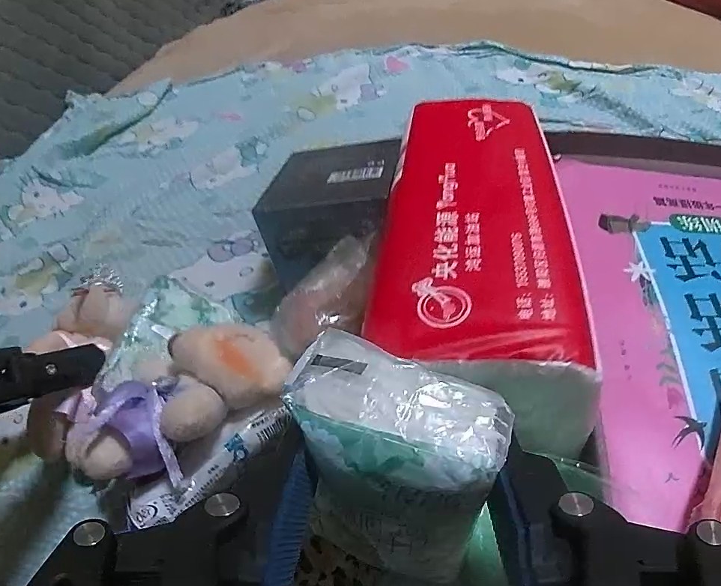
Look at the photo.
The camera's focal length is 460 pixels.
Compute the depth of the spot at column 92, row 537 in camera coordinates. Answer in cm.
Roughly 6 centimetres

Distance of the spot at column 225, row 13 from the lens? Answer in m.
Roughly 1.16 metres

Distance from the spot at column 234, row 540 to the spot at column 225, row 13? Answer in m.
Roughly 1.45 metres

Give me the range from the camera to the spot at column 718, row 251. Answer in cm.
Roughly 23 centimetres

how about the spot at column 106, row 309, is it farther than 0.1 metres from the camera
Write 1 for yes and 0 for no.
1

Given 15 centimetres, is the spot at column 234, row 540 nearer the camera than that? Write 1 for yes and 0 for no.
1

